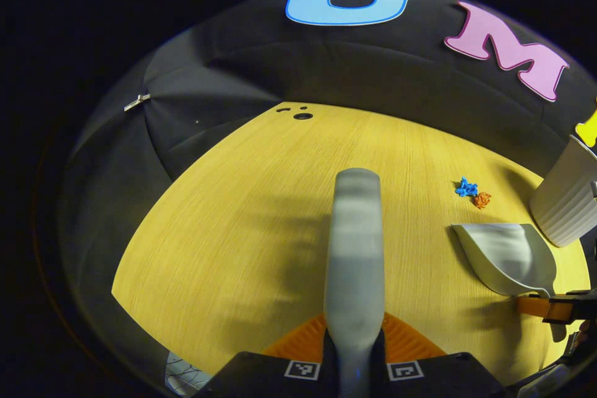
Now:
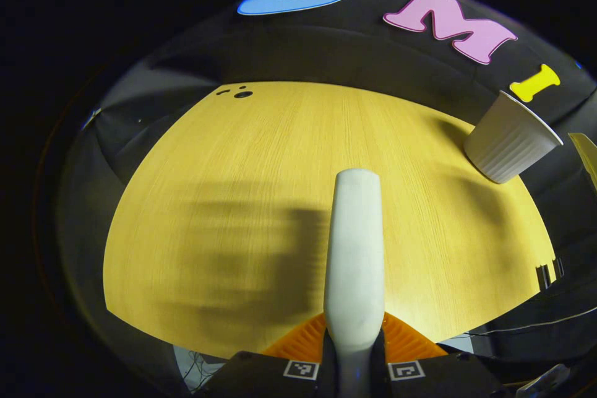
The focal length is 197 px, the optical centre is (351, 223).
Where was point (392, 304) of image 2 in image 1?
hidden
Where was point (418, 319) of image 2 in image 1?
hidden
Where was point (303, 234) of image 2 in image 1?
hidden
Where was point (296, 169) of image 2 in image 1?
hidden
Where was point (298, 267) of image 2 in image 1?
hidden
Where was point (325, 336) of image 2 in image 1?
on the gripper
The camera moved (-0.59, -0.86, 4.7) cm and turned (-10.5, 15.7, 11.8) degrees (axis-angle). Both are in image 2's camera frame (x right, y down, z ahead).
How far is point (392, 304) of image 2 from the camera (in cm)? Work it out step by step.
Same point in image 1: hidden, so can't triangulate
Depth by eye ≈ 23.5 cm
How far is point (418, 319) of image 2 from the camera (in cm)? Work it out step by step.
Same point in image 1: hidden, so can't triangulate
Depth by eye ≈ 23.1 cm
